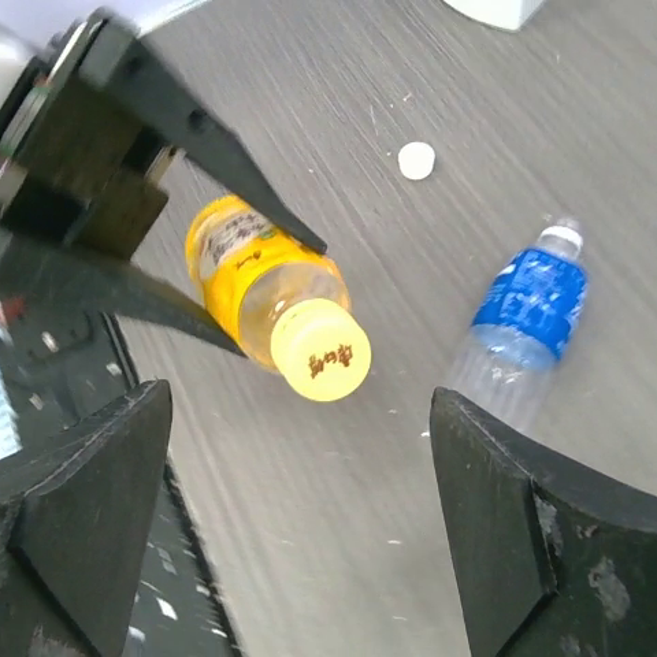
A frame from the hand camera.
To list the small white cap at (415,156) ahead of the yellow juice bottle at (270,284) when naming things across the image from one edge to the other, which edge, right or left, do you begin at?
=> Right.
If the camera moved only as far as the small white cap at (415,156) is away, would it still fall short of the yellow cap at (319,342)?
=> No.
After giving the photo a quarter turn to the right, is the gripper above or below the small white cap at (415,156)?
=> Above.
